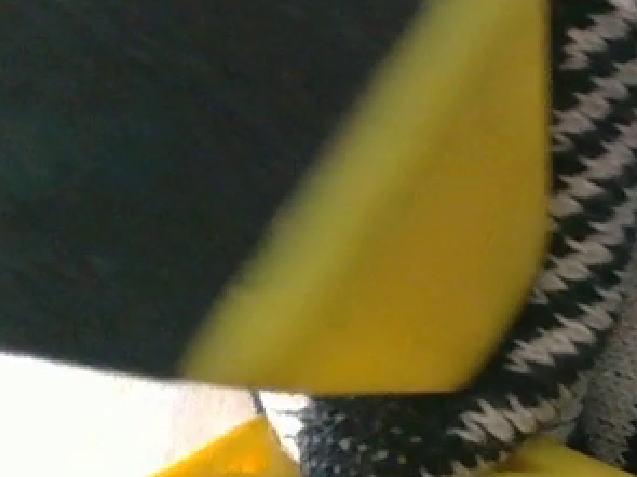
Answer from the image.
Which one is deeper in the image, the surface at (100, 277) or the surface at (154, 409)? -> The surface at (154, 409)
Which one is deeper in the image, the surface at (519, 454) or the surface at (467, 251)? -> The surface at (519, 454)
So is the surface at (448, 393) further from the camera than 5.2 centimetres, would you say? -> Yep
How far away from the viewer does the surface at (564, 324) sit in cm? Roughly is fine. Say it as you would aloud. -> Eight centimetres
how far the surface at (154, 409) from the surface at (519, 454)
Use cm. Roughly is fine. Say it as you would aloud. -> Nine centimetres
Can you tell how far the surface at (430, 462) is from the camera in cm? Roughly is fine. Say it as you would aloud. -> Seven centimetres
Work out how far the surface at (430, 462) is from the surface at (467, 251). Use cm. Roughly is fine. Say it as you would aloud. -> Two centimetres
